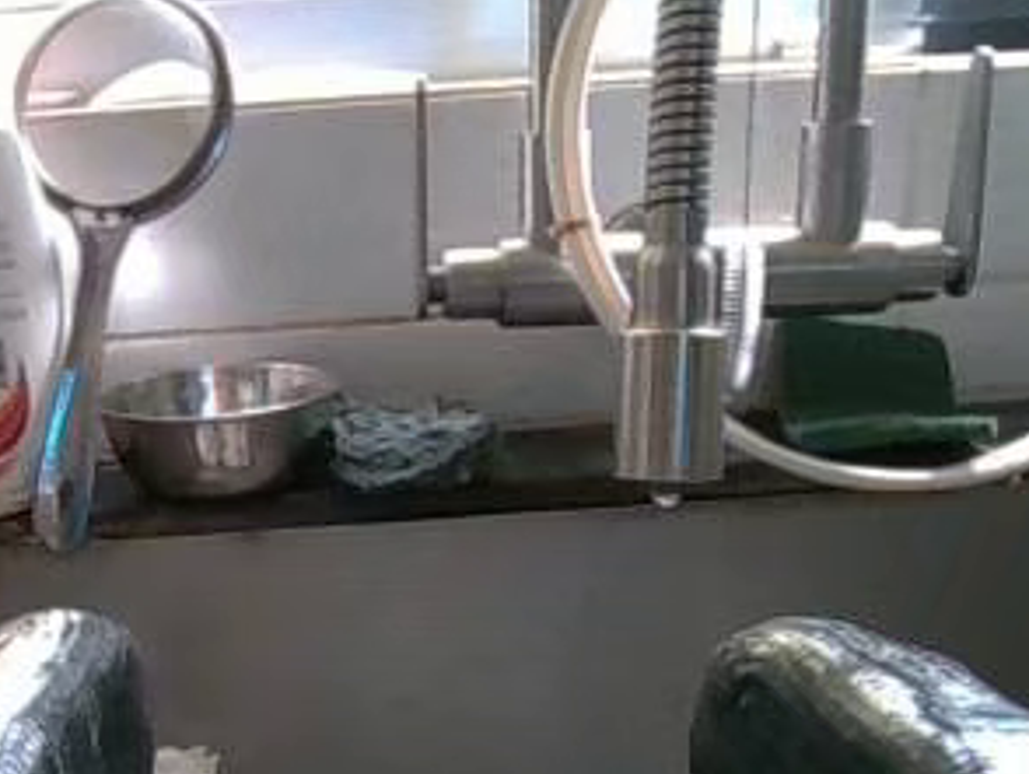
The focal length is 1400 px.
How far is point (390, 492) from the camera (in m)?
0.478
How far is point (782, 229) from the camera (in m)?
0.474
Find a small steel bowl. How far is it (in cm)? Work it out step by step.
Position in the image: (204, 436)
Edges: (113, 443), (328, 419)
Size in pixels = √((328 - 113)² + (443 - 419)²) = 216 px
Real size ≈ 7.4 cm
Distance = focal length · real size / size in pixels = 1400 · 7.4 / 216 = 48.0 cm
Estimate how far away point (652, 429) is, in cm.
29.4
